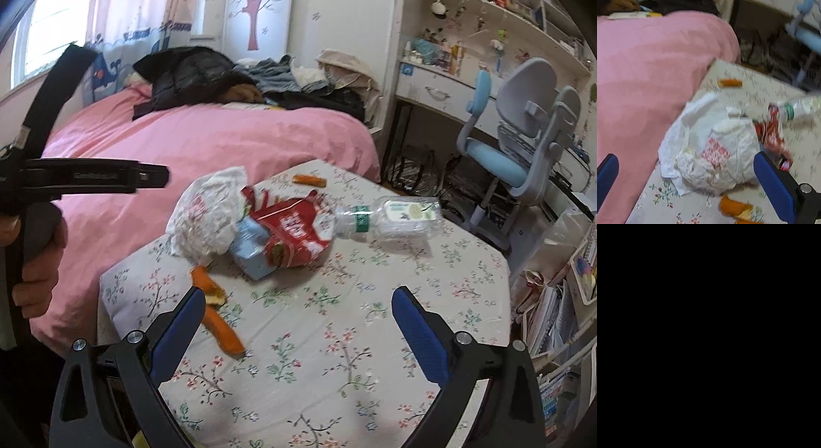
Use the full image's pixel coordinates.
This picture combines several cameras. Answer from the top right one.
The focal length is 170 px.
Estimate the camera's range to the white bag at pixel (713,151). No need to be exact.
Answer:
The camera is separated from the white bag at pixel (713,151) by 19 centimetres.
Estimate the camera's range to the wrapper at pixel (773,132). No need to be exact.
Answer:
The camera is separated from the wrapper at pixel (773,132) by 25 centimetres.
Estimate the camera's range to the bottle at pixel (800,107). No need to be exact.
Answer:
The camera is separated from the bottle at pixel (800,107) by 32 centimetres.
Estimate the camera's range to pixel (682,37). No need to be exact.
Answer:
The camera is separated from pixel (682,37) by 42 centimetres.
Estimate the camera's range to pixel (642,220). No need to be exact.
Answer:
The camera is separated from pixel (642,220) by 16 centimetres.
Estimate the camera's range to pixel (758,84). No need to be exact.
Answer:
The camera is separated from pixel (758,84) by 43 centimetres.
